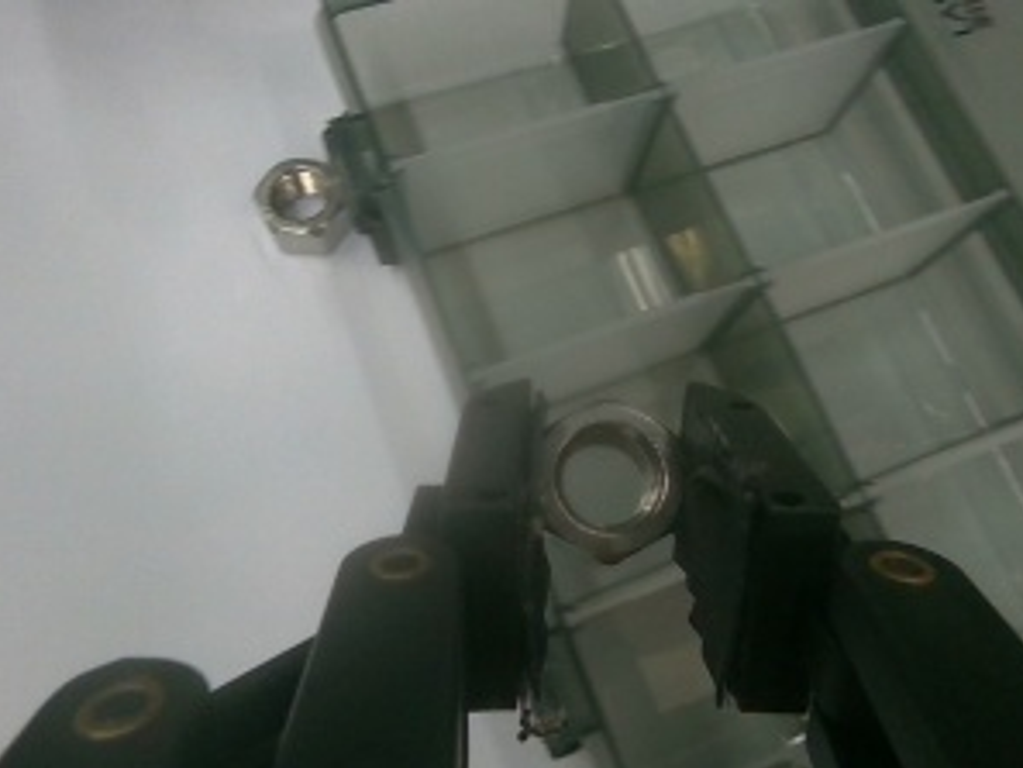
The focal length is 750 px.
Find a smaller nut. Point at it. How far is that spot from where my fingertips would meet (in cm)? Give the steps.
Where the fingertips would meet: at (592, 456), depth ≈ 11.2 cm
Smaller nut: at (297, 194), depth ≈ 19.2 cm
Forward = object depth − fingertip depth = 19.2 − 11.2 = 8.0 cm
Right of the fingertips ≈ -6.9 cm
Down from the fingertips ≈ -6.3 cm
Straight-line distance = √(forward² + right² + down²) = √(8.0² + (-6.9)² + (-6.3)²) = 12.3 cm
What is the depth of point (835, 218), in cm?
20.5
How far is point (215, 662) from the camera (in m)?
0.167
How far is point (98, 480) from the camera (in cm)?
17.6
